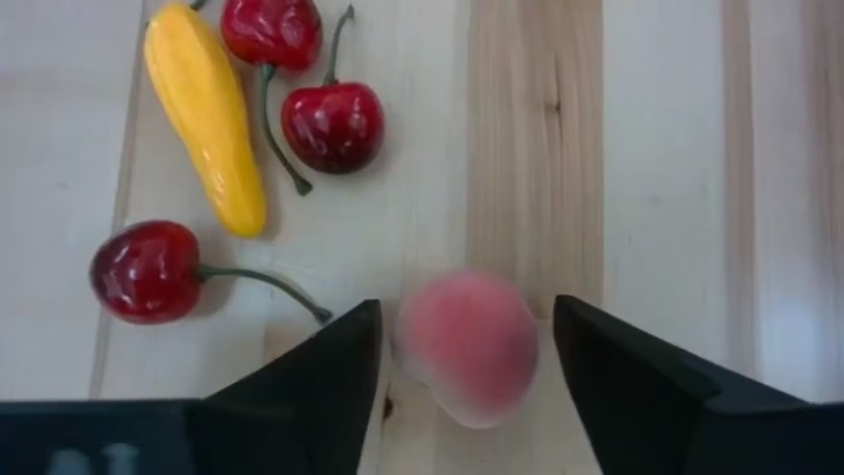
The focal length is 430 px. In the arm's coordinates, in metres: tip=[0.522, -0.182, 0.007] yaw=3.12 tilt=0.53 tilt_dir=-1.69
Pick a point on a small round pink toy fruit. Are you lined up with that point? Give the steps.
Small round pink toy fruit: pixel (467, 341)
Spot straight below the gripper: (465, 316)
Gap right in the image ≈ -0.004 m
Gap up in the image ≈ -0.005 m
Image right, in the arm's axes = (cos(yaw), sin(yaw)) = (cos(3.12), sin(3.12)) = (-1.000, 0.022)
Image up, in the arm's axes = (-sin(yaw), cos(yaw)) = (-0.022, -1.000)
Move = gap right × image right + gap up × image up = -0.004 × (-1.000, 0.022) + (-0.005) × (-0.022, -1.000) = (0.004, 0.005) m
Goal = tip + move = (0.522, -0.182) + (0.004, 0.005) = (0.526, -0.177) m
Length of the move = √(0.004² + 0.005²) = 0.006 m
Lined up (within 0.02 m)? 0.006 < 0.02, so yes
